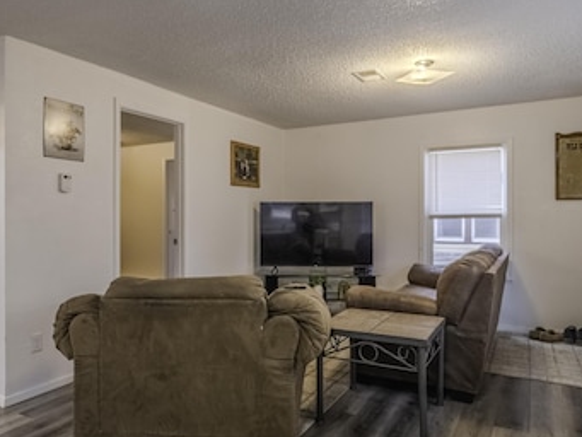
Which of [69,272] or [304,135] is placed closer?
[69,272]

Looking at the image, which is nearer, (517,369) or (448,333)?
(448,333)

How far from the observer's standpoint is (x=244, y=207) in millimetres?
5328

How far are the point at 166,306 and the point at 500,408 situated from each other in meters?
2.23

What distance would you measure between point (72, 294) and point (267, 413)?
6.06 ft

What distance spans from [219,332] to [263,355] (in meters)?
0.23

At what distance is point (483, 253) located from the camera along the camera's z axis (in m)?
3.61

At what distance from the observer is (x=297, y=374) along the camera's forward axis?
7.20 ft

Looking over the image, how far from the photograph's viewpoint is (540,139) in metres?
4.80

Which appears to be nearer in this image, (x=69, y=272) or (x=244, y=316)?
(x=244, y=316)

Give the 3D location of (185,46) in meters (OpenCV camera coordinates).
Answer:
(-0.73, -1.16, 2.97)

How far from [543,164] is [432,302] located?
264 cm

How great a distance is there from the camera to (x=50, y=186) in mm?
2981

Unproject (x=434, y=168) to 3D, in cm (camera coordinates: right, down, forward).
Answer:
(160, -58, 529)

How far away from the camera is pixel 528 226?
16.0 ft

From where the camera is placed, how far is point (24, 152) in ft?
9.20

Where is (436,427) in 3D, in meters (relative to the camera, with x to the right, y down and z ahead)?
(0.81, 1.19, 2.67)

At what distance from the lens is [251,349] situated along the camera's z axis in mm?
2085

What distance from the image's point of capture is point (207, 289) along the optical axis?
6.83 feet

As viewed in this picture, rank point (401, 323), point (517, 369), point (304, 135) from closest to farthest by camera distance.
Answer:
point (401, 323)
point (517, 369)
point (304, 135)

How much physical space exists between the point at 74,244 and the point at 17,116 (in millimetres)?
959

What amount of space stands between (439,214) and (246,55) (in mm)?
3066

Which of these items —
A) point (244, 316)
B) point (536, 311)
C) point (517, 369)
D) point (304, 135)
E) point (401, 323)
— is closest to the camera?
point (244, 316)
